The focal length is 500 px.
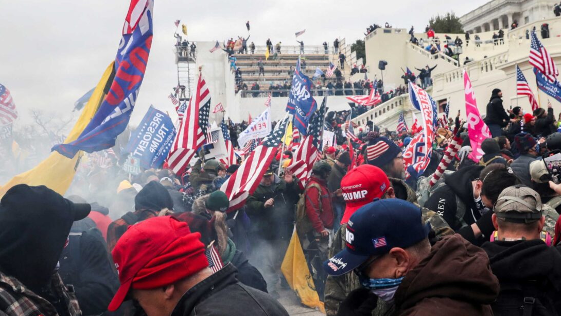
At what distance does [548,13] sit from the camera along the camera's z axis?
61.2 metres

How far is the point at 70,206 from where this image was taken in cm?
282

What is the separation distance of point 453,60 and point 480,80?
10.0 metres

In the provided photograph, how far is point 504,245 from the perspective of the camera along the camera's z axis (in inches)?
99.0

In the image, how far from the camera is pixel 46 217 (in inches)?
102

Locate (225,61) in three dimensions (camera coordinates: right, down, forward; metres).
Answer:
(-5.90, -10.37, 54.03)

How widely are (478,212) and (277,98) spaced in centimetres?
3649

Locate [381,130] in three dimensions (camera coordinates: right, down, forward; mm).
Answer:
(5957, -1608, 29527)

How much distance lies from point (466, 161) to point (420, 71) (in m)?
34.9

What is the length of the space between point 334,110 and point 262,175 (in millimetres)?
32501

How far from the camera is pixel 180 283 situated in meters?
1.93

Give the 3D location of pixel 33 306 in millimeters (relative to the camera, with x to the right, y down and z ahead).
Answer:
(-1174, 706, 2399)

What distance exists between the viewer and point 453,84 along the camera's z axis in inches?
1116

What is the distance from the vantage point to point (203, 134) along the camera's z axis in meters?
8.57

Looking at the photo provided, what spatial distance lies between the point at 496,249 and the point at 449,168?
5513 millimetres

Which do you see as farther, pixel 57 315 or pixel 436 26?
pixel 436 26

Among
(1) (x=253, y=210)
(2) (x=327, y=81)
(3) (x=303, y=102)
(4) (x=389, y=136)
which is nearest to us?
(1) (x=253, y=210)

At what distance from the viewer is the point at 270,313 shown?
1.87 meters

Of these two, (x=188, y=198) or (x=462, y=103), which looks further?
(x=462, y=103)

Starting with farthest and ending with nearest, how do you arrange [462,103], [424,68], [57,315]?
[424,68] > [462,103] > [57,315]

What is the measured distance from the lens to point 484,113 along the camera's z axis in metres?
26.8

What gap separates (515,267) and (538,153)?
4.75m
